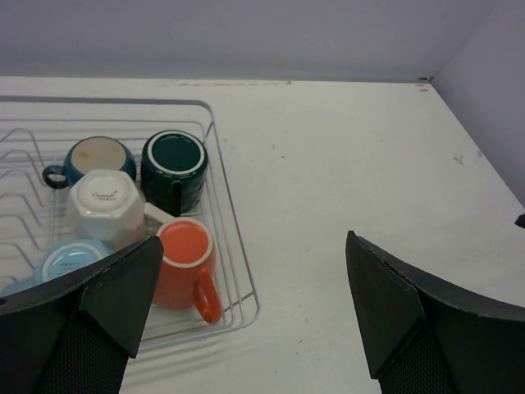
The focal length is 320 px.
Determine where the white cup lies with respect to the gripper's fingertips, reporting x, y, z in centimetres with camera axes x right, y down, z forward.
-14.5, -1.3, 15.6
